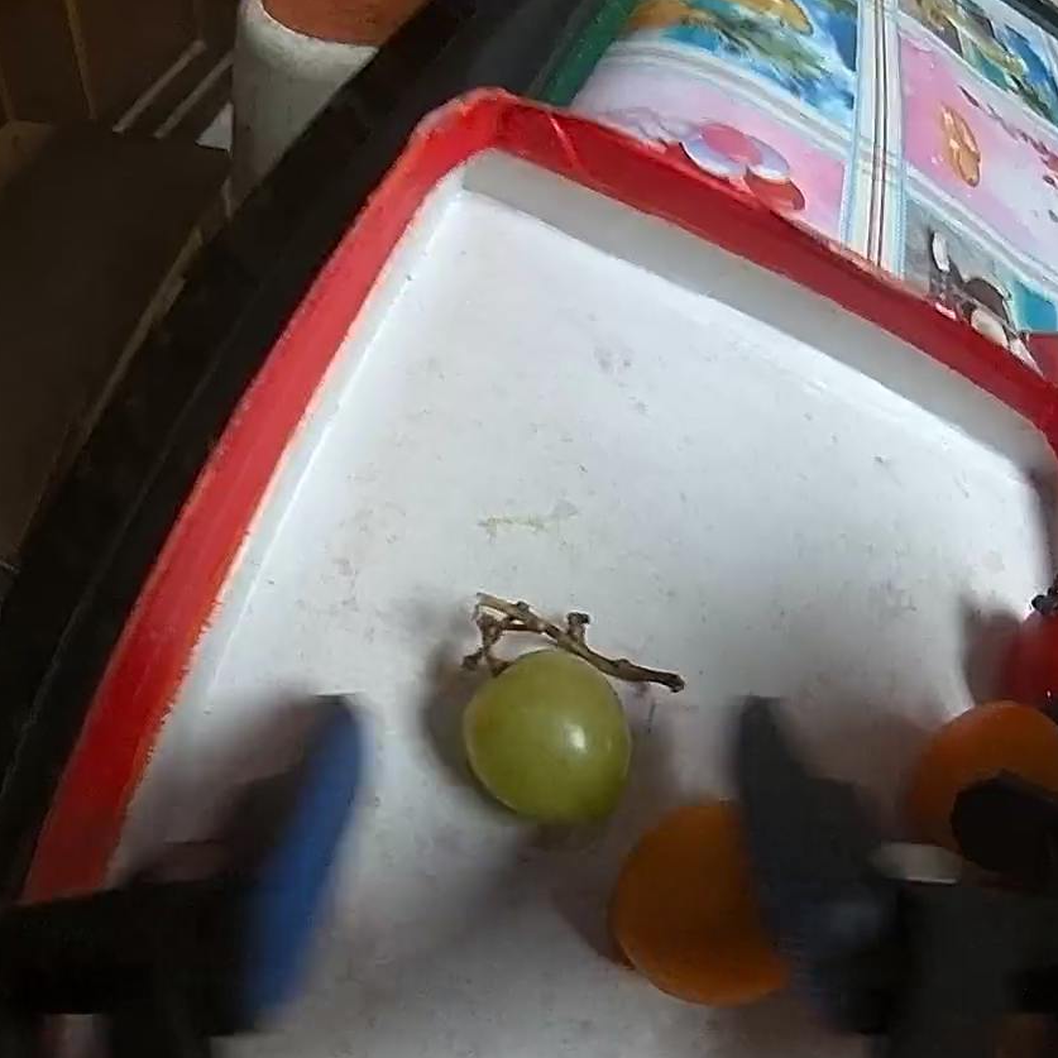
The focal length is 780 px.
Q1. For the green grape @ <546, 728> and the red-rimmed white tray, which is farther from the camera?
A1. The red-rimmed white tray sits farther back.

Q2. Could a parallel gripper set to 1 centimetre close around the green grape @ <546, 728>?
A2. No.

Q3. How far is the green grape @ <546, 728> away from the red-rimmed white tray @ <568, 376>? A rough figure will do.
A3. Best guess: 8 centimetres.

